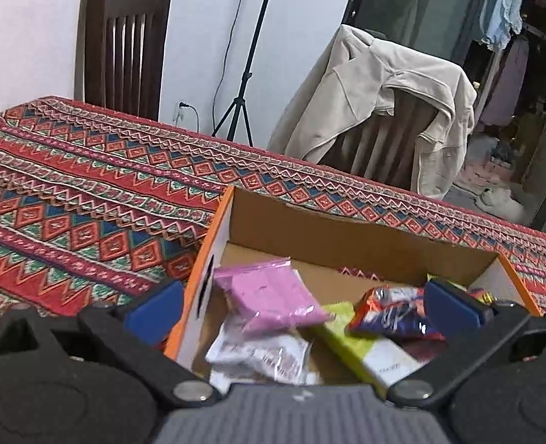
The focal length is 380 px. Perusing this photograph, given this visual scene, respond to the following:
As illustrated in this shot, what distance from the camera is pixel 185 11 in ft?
3.672

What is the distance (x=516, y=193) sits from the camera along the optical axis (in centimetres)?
298.2

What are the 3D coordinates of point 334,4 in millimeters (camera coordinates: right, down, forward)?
(282, -1042, 1580)

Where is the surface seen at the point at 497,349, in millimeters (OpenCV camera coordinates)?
(49, 29, 69)

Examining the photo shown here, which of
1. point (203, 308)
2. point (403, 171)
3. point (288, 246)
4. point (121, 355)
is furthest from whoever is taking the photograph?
point (403, 171)

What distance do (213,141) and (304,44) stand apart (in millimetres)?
1284

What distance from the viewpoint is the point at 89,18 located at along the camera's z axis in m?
0.631

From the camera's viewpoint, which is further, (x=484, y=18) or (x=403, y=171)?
(x=484, y=18)

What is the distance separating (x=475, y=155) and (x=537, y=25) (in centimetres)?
148.8

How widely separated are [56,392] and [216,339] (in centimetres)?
23.1

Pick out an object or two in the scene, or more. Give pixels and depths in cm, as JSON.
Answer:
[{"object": "open cardboard box", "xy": [359, 228], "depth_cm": 38.9}, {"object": "beige coat", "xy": [351, 87], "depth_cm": 105.8}, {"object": "pink packet", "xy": [268, 296], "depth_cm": 30.3}, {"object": "patterned tablecloth", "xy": [56, 206], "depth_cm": 38.1}, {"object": "dark wooden chair", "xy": [122, 54], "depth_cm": 82.4}]

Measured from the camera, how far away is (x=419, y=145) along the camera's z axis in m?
1.112

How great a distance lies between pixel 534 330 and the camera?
7.5 cm

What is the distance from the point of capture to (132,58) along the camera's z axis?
890 millimetres

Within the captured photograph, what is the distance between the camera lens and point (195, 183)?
1.638 feet

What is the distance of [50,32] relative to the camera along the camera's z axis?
559 millimetres

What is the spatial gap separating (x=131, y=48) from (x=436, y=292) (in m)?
0.976

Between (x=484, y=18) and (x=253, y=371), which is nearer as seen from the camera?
(x=253, y=371)
